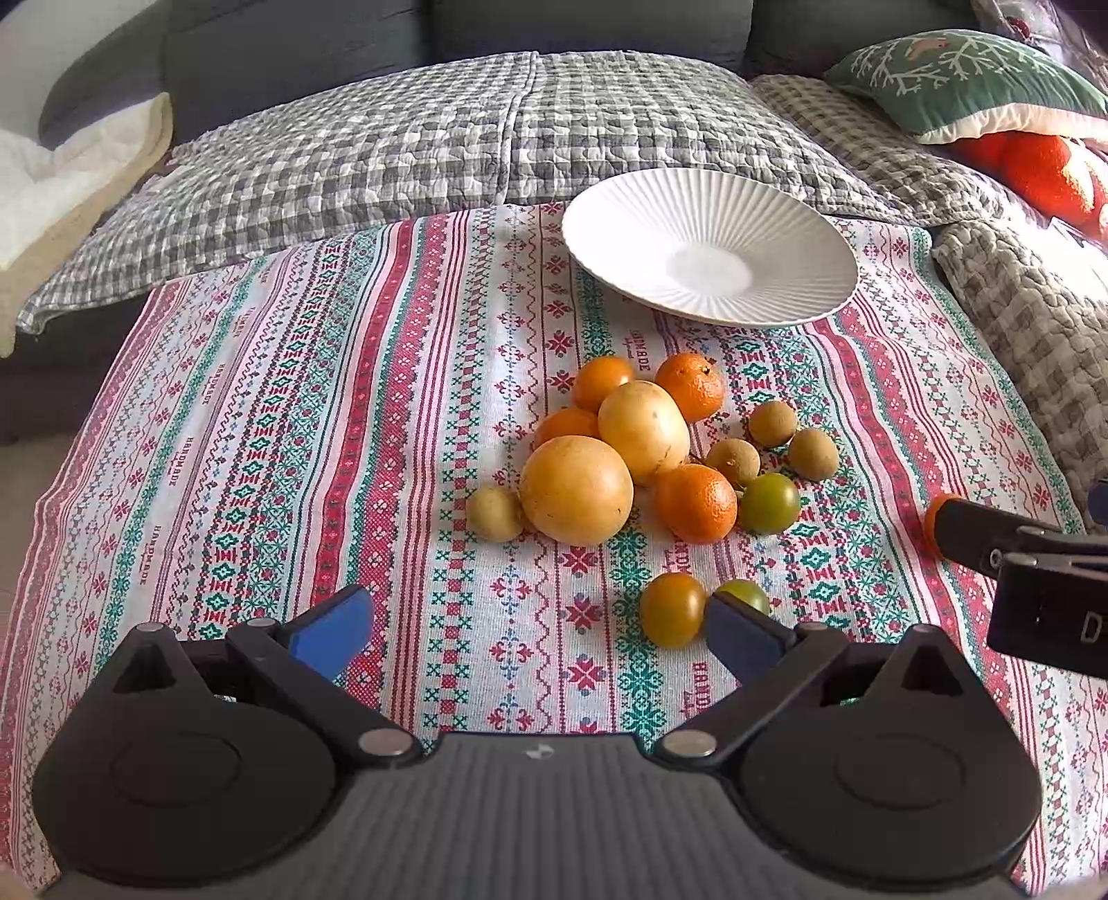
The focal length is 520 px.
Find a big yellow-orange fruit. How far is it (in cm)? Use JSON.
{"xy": [575, 482], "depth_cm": 21.3}
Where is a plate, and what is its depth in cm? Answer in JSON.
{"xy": [701, 245], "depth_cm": 35.5}
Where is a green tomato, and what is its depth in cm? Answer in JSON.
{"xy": [771, 498], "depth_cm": 21.8}
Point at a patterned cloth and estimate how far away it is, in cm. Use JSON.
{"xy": [298, 420], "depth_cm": 29.5}
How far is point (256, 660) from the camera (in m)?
0.078
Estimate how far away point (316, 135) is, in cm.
44.3
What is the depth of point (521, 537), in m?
0.243
